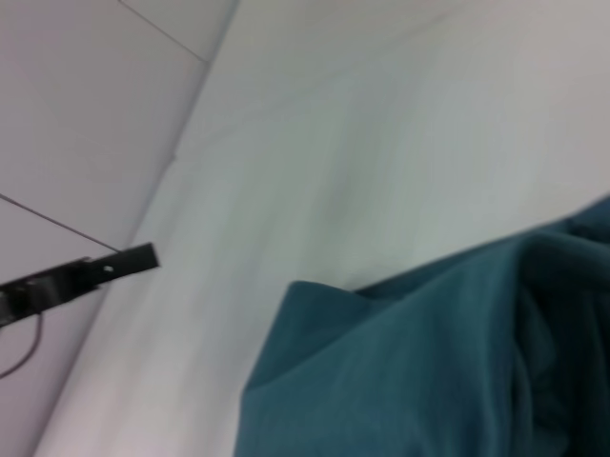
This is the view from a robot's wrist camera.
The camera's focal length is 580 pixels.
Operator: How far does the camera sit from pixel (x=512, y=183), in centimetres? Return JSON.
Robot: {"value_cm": 35.1}
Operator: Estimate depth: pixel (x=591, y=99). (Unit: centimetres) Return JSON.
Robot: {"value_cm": 33.5}
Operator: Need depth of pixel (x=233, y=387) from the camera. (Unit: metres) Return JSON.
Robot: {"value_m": 0.489}
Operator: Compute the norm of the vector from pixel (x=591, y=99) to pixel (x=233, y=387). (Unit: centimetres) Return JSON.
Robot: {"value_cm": 34.3}
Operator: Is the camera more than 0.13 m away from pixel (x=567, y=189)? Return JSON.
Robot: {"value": true}
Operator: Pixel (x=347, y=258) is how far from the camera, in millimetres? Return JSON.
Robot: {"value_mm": 447}
